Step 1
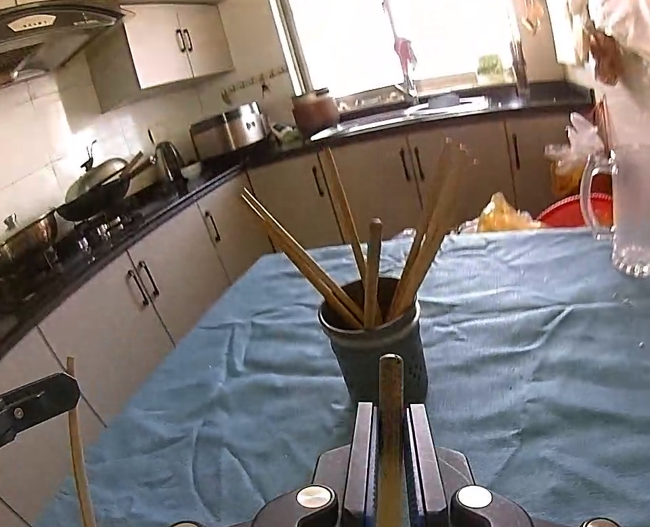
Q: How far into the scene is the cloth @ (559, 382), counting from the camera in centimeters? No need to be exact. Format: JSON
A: {"answer_cm": 31}
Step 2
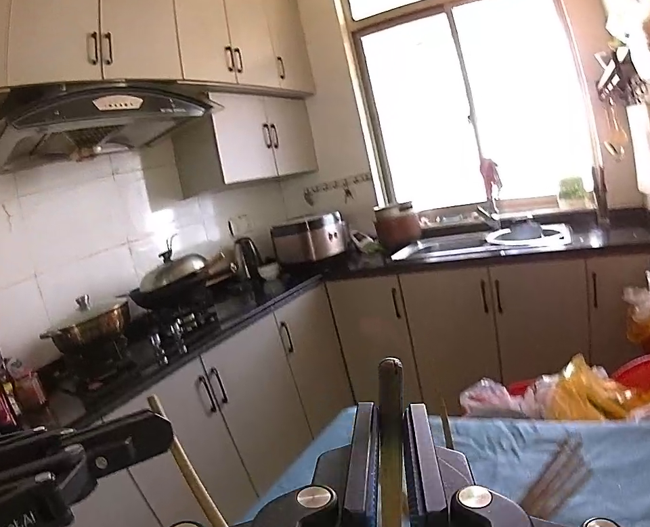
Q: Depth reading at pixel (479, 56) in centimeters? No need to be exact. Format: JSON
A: {"answer_cm": 183}
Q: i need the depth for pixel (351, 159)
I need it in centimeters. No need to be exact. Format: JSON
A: {"answer_cm": 223}
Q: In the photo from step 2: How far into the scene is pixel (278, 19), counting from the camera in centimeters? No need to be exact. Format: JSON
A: {"answer_cm": 197}
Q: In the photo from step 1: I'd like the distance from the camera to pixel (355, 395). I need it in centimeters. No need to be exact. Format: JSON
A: {"answer_cm": 35}
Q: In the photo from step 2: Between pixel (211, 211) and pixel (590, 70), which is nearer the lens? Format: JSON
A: {"answer": "pixel (590, 70)"}
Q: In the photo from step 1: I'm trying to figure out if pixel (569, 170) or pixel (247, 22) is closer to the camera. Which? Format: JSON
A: {"answer": "pixel (569, 170)"}
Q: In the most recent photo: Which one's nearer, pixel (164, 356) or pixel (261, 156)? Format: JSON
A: {"answer": "pixel (164, 356)"}
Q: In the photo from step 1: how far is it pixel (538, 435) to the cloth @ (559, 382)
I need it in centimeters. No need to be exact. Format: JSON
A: {"answer_cm": 6}
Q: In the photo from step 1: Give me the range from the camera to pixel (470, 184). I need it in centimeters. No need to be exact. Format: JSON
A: {"answer_cm": 148}
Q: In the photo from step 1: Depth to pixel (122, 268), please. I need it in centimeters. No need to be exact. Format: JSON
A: {"answer_cm": 117}
